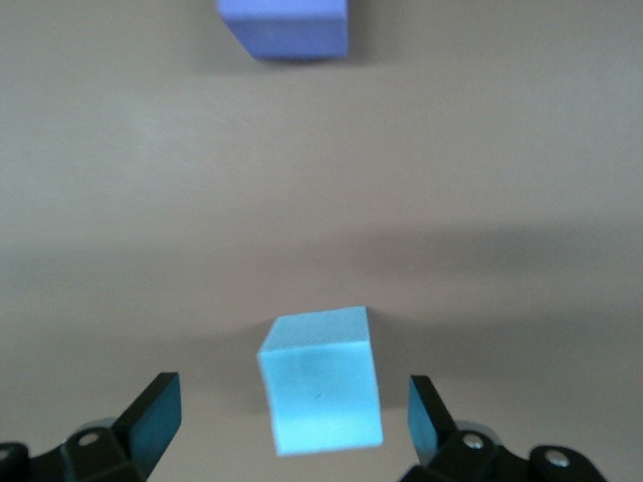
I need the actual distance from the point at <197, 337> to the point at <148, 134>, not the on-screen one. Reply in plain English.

Straight-line distance, the point at <197, 337> to the point at <148, 134>: 14 centimeters.

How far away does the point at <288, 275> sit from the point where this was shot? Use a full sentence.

From where the picture was taken, the point at <288, 275> is about 26 centimeters away.

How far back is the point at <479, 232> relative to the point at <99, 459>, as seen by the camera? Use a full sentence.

From the viewpoint, the point at <479, 232> is farther than the point at <99, 459> by approximately 15 centimeters.

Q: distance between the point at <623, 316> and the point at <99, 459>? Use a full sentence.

The straight-line distance between the point at <623, 316> and the point at <99, 459> is 29 centimeters.

